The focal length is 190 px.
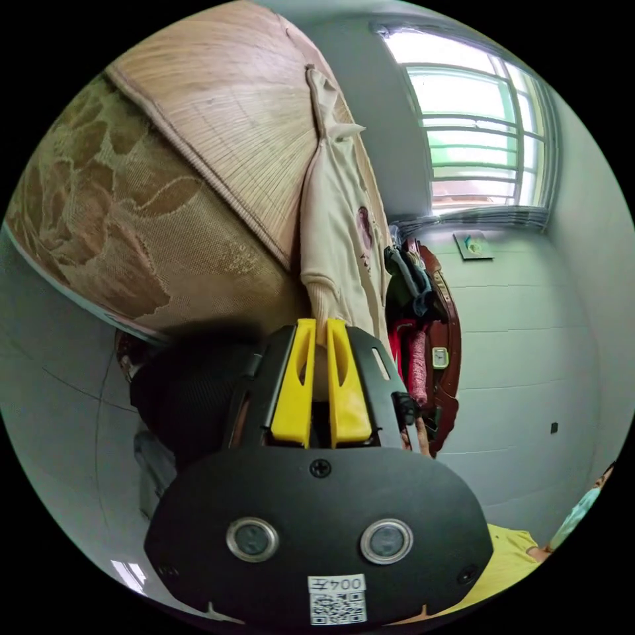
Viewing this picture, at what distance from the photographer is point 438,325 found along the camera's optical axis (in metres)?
1.58

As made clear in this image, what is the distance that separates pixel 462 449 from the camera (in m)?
1.09

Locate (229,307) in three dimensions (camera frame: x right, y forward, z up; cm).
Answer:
(-8.2, 15.8, 1.4)

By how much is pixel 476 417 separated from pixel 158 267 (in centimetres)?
200.6

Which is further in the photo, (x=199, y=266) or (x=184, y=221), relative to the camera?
(x=199, y=266)

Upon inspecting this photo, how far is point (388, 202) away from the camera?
2021 millimetres

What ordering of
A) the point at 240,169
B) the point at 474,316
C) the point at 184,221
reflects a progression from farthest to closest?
the point at 474,316 > the point at 240,169 > the point at 184,221

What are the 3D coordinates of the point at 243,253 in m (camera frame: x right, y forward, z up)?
(-0.062, 0.139, 0.057)

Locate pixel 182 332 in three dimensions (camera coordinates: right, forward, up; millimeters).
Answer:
(-143, 166, -9)

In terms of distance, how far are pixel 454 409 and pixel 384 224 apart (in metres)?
1.70

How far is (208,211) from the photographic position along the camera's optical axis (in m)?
0.11

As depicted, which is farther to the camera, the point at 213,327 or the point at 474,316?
the point at 474,316

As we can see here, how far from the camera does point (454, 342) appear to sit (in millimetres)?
1477

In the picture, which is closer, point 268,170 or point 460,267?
point 268,170

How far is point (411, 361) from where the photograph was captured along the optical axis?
41.21 inches

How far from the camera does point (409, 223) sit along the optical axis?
2121 mm

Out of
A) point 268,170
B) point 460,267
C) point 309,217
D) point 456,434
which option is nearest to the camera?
point 268,170

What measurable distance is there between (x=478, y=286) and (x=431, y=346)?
1022mm

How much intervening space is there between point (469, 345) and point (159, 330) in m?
2.09

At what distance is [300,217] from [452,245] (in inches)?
107.30

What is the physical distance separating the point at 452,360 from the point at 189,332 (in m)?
1.85

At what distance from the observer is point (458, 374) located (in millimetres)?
1342

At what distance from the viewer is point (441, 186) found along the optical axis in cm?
180.5
